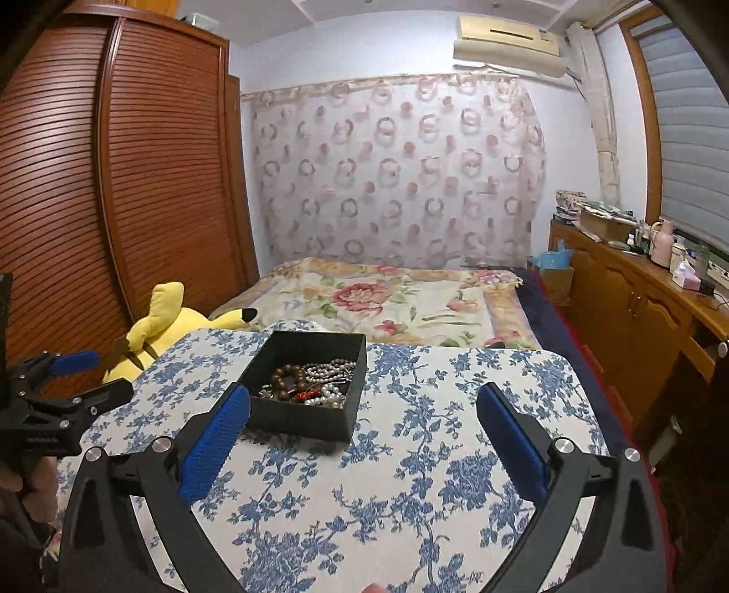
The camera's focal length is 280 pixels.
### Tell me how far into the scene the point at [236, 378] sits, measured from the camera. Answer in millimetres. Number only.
370

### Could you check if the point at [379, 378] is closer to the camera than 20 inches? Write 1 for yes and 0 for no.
1

